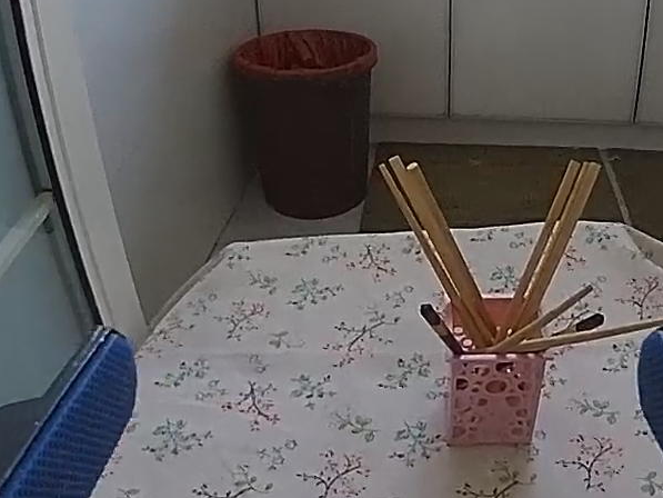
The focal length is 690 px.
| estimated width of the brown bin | 9.0 in. |
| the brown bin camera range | 45.2 in. |
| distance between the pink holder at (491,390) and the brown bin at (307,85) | 29.7 in. |
